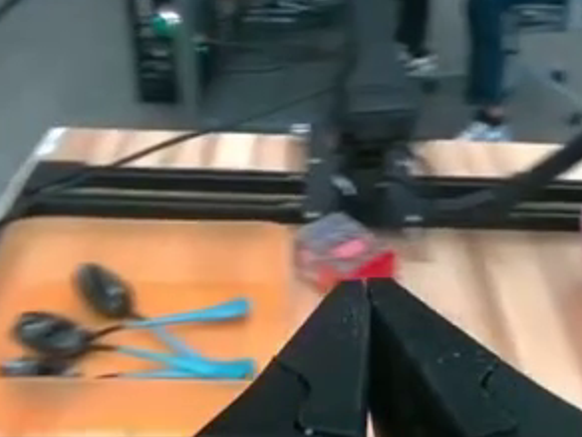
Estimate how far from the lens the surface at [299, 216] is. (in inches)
~28.1 inches
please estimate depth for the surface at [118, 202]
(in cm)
~71.4 centimeters
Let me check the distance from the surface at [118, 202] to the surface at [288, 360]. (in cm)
~66.7 centimeters
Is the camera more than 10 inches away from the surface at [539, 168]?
Yes
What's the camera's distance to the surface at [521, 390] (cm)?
~6.8 centimeters
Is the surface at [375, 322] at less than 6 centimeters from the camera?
No
